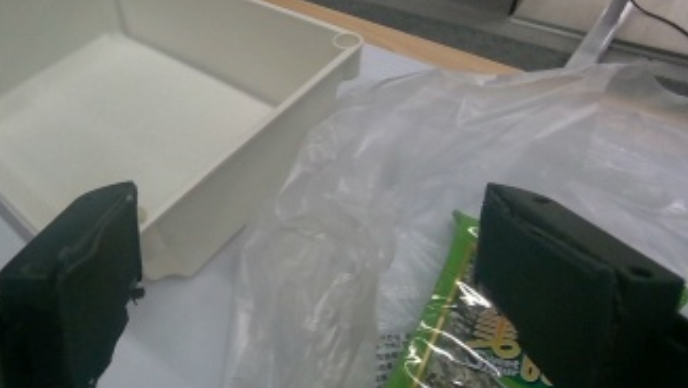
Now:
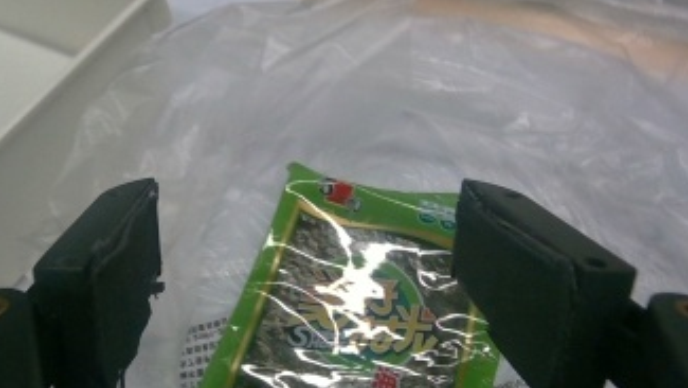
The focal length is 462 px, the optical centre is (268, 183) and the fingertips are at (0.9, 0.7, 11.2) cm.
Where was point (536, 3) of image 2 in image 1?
out of view
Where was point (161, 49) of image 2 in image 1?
[372, 96]
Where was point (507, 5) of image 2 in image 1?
[678, 106]
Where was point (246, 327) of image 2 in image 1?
[426, 344]
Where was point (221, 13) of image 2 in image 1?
[426, 74]
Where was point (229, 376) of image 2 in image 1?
[411, 383]
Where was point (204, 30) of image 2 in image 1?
[409, 86]
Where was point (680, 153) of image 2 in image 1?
out of view
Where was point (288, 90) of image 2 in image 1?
[476, 146]
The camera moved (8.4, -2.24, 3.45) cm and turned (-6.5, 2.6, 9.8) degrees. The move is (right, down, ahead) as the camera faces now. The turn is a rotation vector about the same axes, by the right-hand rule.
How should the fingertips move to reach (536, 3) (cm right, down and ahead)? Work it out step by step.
Match in image 1: out of view, so can't triangulate
Depth by eye ≈ 21.3 cm
Right of the camera ≈ 12.5 cm
Down from the camera ≈ -8.4 cm
From the fingertips = (right, down, depth) - fingertips = (12.5, -8.4, 21.3) - (0.9, 0.7, 11.2) = (11.6, -9.1, 10.1) cm
Between the fingers? no
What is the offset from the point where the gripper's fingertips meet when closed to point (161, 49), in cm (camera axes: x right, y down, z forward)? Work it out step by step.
Match in image 1: (372, 96)
Lens distortion: small
With the camera's turn undone = (372, 96) rotated by (6.5, -2.6, -9.8) degrees = (332, 26)
Shift in x = 332 - 161 = 171 px
Pixels from centre = 332 - 268 = 64 px
Depth = (focal length × move right - pixels from centre × move ahead) / shift = (462 × 8.4 - 64 × 3.45) / 171 = (3880.8 - 220.8) / 171 = 3660 / 171 = 21.4 cm
Right of the camera = (x - centre x) × depth / focal length = (161 - 268) × 21.4 / 462 = -5.0 cm
Down from the camera = (y - centre y) × depth / focal length = (49 - 183) × 21.4 / 462 = -6.2 cm
From the fingertips = (right, down, depth) - fingertips = (-5.0, -6.2, 21.4) - (0.9, 0.7, 11.2) = (-5.9, -6.9, 10.2) cm
Between the fingers? no
